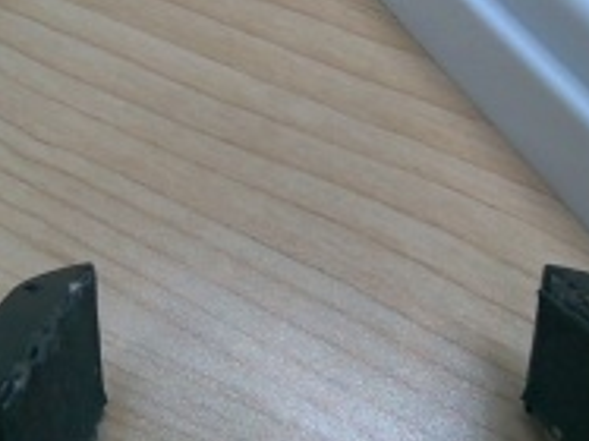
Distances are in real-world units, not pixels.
The point at column 357, row 360 from the point at column 562, row 86, distance? Answer: My estimate is 58 millimeters.
How far off is the point at column 184, row 398 from whoever took this picture? Answer: About 105 millimeters.
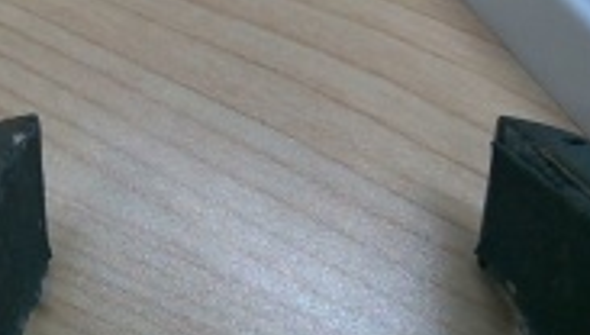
The point at column 488, row 127 from the point at column 233, row 117, distance? Answer: My estimate is 43 millimeters.
How far off is the point at column 233, row 117 from whoever took this picture? Answer: About 119 millimeters.
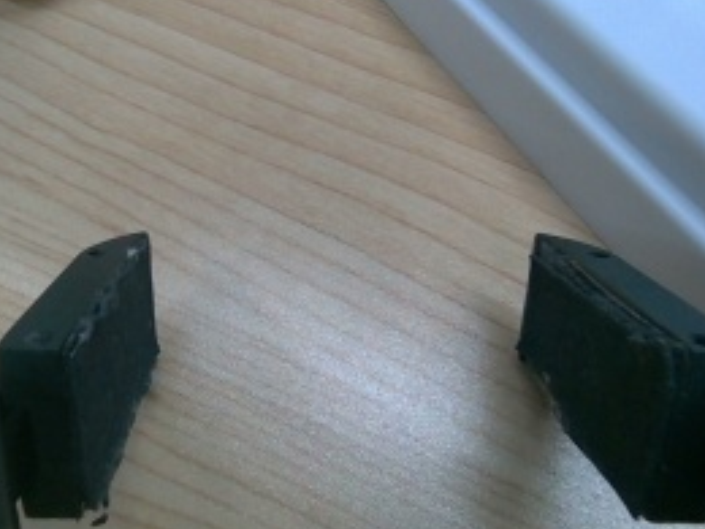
The point at column 310, row 229 from the point at column 408, row 400, distance? Answer: My estimate is 38 millimeters.
How far off is the point at column 597, row 302 from whoever took this picture? Answer: About 76 millimeters.
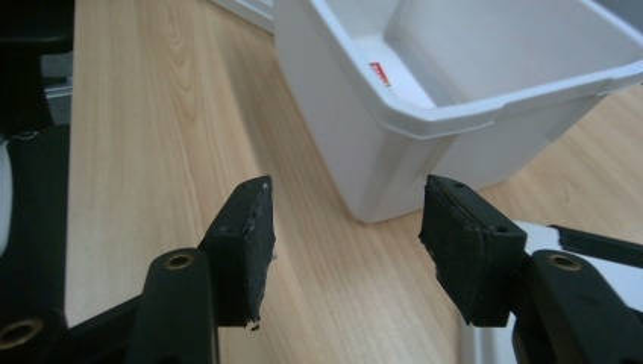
The point at column 349, row 134 from the point at column 590, row 143, distance? Answer: My estimate is 276 millimeters.
How far off is the point at column 81, row 173 from whoever took this picture? Answer: About 254 millimeters.
